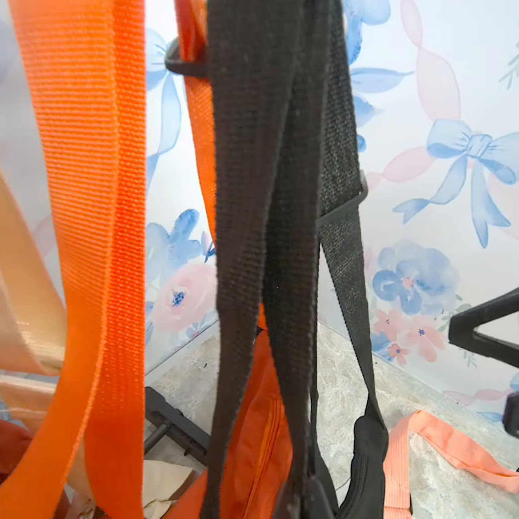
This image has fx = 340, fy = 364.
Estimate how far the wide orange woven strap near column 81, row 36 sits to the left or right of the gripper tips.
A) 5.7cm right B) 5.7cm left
B
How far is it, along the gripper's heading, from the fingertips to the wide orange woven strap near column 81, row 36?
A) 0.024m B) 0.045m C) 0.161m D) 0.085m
B
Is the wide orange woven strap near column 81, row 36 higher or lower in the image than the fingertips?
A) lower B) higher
B
